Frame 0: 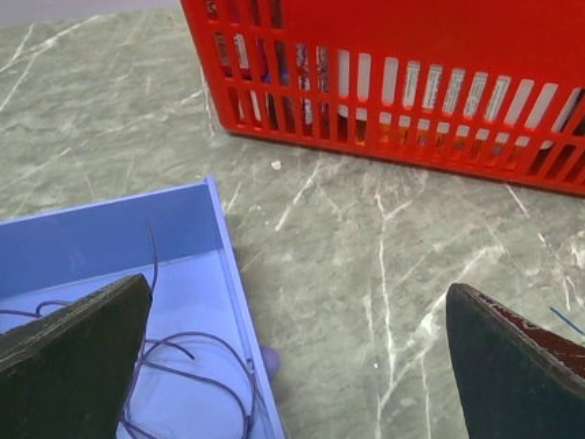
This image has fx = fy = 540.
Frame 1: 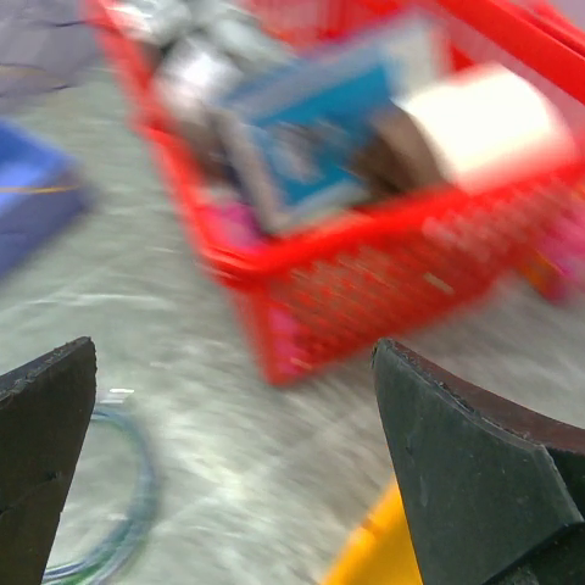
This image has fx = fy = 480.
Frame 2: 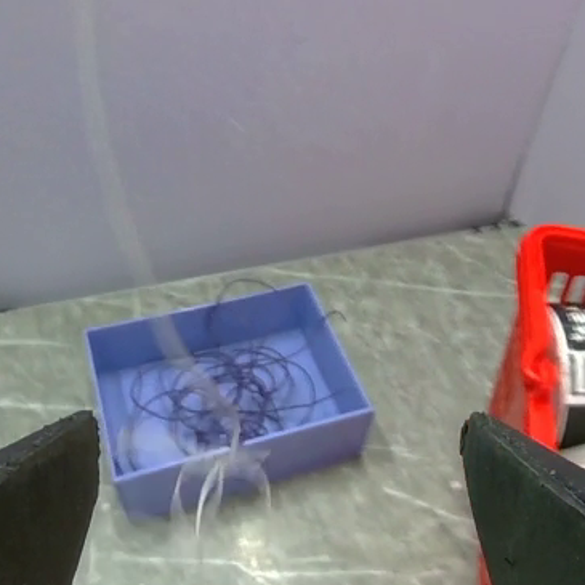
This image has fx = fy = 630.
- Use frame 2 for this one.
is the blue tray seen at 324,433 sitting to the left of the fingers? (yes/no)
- no
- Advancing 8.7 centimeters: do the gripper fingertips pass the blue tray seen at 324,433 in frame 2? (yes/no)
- no
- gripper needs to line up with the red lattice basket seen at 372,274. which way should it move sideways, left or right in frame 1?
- right
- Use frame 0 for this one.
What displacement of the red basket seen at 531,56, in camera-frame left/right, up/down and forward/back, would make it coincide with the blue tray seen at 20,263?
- 32.0 centimeters to the left; 12.9 centimeters down; 0.6 centimeters forward
